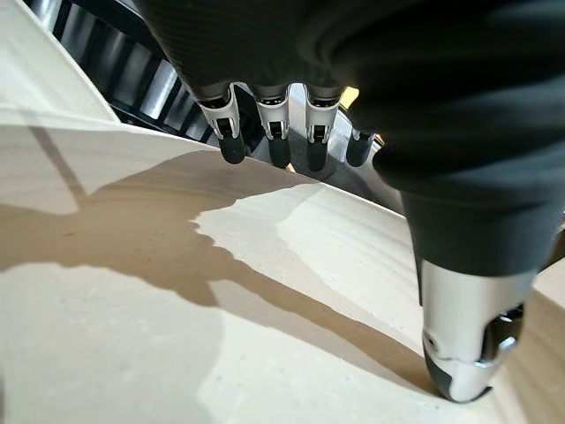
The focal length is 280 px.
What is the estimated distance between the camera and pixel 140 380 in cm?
6.7

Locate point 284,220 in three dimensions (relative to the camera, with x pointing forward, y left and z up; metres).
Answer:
(0.162, 0.002, 0.004)

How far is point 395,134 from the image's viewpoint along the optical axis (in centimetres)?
5.7

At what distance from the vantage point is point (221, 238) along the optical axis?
130mm

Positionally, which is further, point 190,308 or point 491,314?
point 190,308

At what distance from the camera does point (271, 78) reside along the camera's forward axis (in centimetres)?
8.4

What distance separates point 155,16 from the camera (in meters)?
0.07

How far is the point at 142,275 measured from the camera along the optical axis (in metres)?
0.09

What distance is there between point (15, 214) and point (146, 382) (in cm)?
6.8

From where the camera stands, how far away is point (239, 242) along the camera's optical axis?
133 millimetres

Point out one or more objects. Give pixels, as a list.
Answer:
- plate (177,336)

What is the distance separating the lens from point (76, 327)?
0.227 feet

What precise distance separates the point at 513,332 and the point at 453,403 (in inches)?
1.94

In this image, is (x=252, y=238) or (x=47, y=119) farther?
(x=252, y=238)

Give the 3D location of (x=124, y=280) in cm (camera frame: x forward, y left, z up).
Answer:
(8.8, 5.2, -1.7)

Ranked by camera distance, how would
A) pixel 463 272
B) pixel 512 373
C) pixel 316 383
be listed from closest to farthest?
pixel 463 272 → pixel 316 383 → pixel 512 373

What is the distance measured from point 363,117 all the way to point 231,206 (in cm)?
10.1

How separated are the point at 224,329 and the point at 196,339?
0.41 inches
